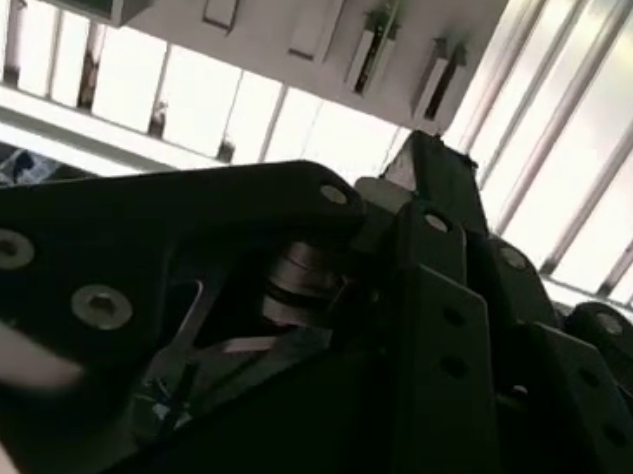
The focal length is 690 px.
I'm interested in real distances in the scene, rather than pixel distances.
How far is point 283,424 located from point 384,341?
0.072 ft

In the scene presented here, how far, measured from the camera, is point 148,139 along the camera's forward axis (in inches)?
15.30

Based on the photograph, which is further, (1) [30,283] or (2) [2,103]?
(2) [2,103]

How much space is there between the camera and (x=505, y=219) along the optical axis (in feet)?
1.278

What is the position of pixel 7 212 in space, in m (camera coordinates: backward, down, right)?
(-0.081, -0.003, -0.035)

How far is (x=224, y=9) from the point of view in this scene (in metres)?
0.326

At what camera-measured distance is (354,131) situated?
36.9cm

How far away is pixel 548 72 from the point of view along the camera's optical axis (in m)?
0.336

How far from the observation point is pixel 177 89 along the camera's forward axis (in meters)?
0.370

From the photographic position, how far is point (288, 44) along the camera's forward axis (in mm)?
338

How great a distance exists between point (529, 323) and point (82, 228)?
0.065m

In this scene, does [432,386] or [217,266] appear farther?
[217,266]

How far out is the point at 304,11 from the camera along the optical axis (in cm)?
32.0

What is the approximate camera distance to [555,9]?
0.318m

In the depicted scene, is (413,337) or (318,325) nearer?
(413,337)

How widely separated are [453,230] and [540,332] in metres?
0.029

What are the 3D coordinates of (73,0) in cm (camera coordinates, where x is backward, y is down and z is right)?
(-30.6, -10.3, -10.5)

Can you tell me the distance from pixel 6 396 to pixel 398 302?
0.048 meters

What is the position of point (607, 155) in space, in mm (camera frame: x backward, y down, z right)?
(-356, -44, 157)

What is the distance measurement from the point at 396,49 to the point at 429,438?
0.286 metres

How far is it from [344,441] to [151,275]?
0.029m

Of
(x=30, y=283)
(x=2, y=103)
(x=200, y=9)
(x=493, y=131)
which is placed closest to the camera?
(x=30, y=283)

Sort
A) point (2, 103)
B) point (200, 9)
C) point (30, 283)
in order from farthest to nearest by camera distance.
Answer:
1. point (2, 103)
2. point (200, 9)
3. point (30, 283)
